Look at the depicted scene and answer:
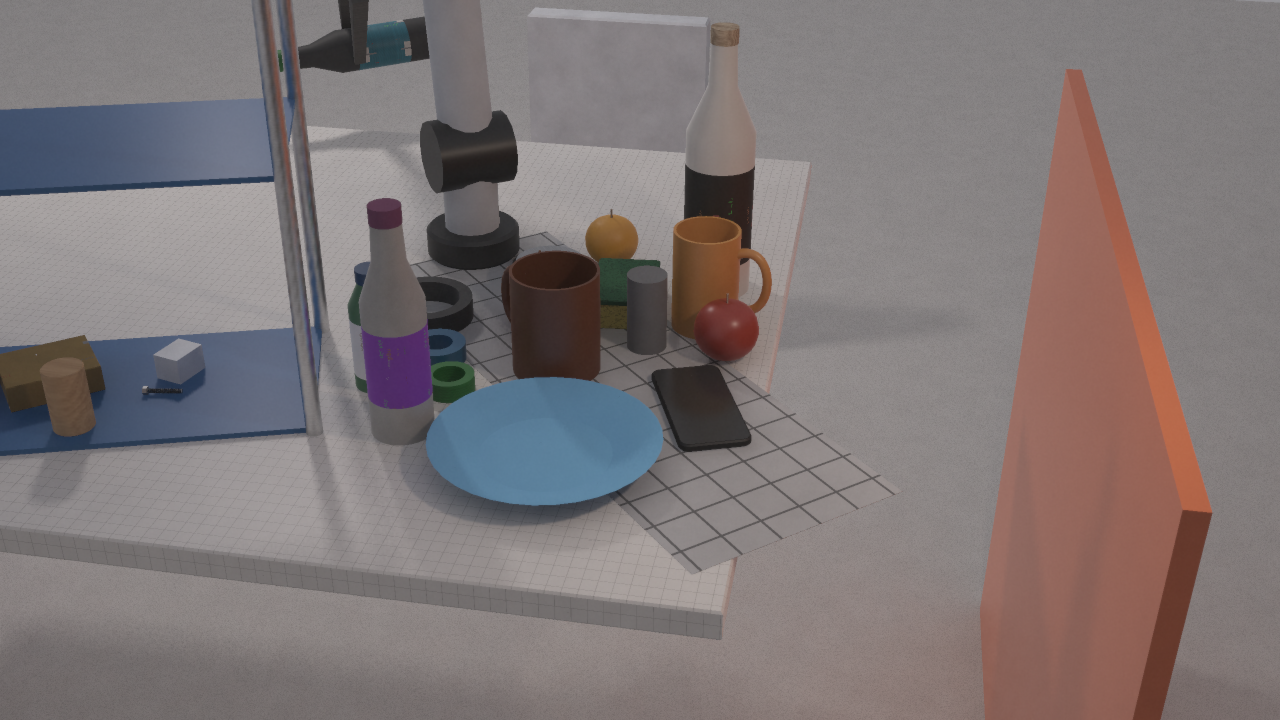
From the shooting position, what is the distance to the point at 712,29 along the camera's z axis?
1475 mm

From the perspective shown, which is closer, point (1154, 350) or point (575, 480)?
point (1154, 350)

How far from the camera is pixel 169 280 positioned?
5.348 feet

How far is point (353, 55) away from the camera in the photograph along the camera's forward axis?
2.001 m

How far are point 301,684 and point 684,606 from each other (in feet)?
3.848

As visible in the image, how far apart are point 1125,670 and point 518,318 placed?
642mm

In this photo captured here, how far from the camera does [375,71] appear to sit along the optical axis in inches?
183.04

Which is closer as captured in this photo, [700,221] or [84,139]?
[84,139]

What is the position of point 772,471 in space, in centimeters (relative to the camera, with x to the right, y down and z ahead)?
(12.1, 10.2, 129.8)

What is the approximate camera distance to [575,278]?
4.770 ft

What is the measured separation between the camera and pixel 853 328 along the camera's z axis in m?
3.126

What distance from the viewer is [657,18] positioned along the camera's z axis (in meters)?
2.689

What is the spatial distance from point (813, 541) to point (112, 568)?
3.871ft

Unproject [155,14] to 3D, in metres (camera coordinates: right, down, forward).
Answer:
(-1.771, -1.263, 5.202)

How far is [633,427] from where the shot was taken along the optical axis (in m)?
1.336

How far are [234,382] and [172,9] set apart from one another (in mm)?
4270

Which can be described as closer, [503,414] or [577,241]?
[503,414]
